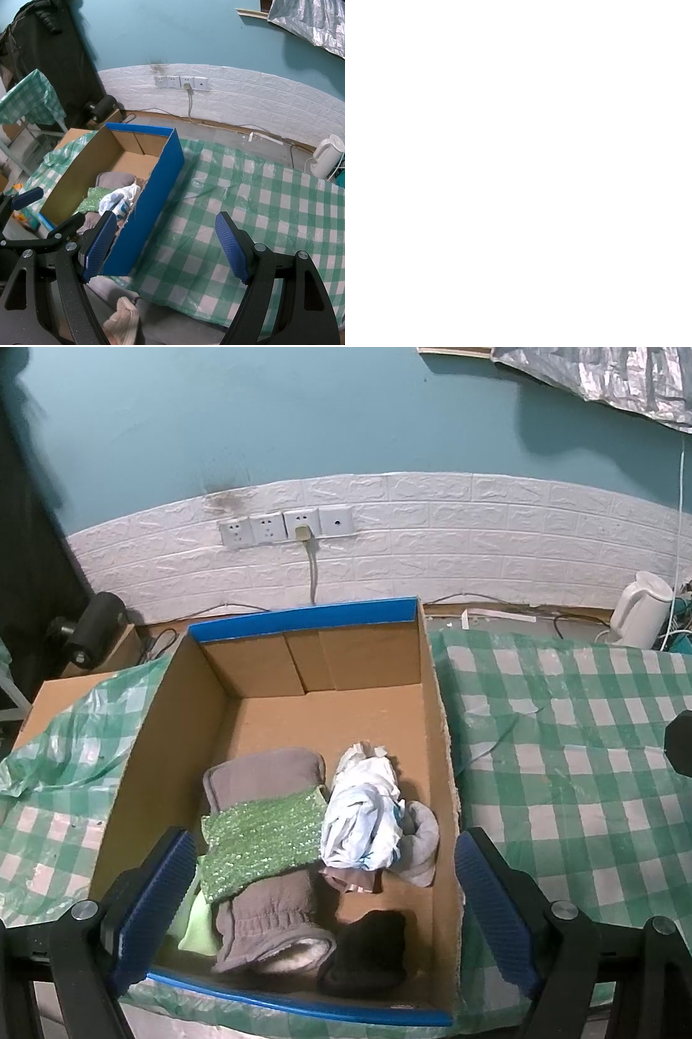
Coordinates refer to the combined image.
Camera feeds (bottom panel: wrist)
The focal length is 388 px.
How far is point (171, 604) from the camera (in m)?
1.078
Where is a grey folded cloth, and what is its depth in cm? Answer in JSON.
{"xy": [263, 771], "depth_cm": 33.9}
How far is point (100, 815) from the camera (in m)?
0.378
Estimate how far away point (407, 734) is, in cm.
36.5
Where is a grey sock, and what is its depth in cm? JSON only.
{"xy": [424, 838], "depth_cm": 24.5}
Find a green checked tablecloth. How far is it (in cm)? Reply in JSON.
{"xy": [610, 755], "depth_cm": 33.3}
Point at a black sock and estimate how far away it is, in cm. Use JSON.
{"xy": [367, 950], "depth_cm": 22.1}
